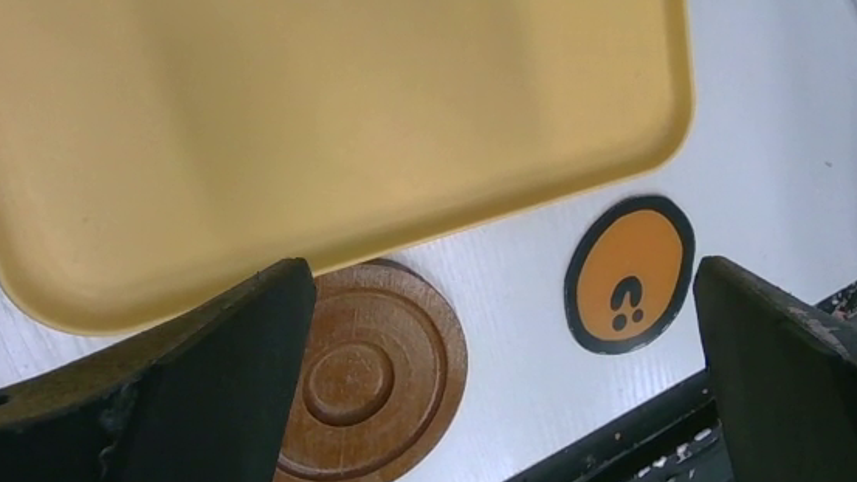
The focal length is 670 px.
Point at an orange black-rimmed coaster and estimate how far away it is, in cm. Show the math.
Location: (629, 267)
Endpoints: (609, 352), (648, 195)
Size in pixels = sqrt((648 - 609)^2 + (352 - 195)^2) = 162 px
Real size ≈ 8.8 cm
Distance from the camera = focal length * real size / size in pixels = 670 * 8.8 / 162 = 36.4 cm
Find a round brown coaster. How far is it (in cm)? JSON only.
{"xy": [383, 369], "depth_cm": 30.4}
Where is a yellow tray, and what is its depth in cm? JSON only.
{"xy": [296, 34], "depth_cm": 26.6}
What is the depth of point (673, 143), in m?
0.354
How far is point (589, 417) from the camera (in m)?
0.370
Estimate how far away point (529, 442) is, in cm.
35.4
